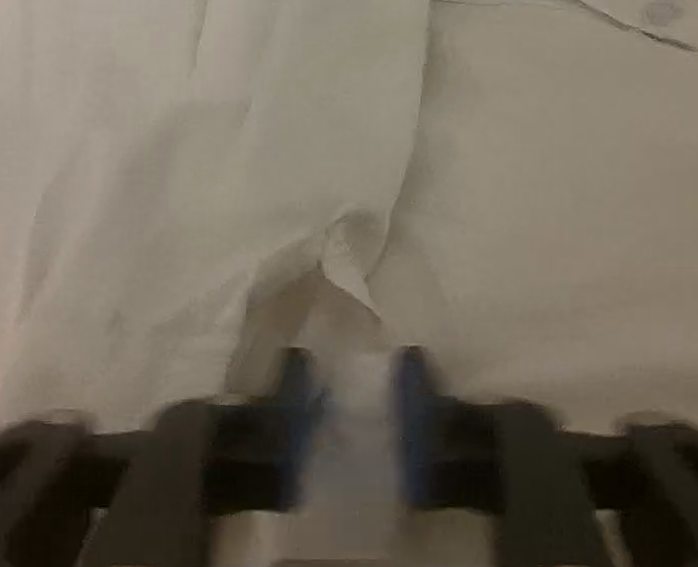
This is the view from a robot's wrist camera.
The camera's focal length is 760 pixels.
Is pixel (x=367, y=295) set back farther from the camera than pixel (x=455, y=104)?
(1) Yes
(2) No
2
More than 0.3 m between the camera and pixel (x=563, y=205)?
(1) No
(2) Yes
1
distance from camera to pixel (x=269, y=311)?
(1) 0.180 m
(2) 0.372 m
1
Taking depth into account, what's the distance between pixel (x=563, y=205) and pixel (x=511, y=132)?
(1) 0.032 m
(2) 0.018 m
1
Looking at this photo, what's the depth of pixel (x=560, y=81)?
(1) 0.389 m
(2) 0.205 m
2
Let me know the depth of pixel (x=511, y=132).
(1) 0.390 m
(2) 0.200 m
2
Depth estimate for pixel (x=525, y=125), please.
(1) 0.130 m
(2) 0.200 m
2
